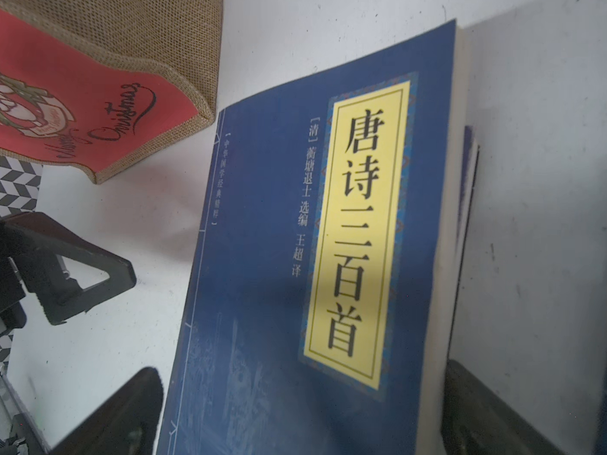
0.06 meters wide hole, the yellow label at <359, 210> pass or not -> yes
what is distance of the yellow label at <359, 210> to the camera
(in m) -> around 0.094 meters
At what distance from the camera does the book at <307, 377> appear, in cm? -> around 9.5 centimeters
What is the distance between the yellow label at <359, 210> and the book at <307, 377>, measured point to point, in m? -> around 0.054 meters
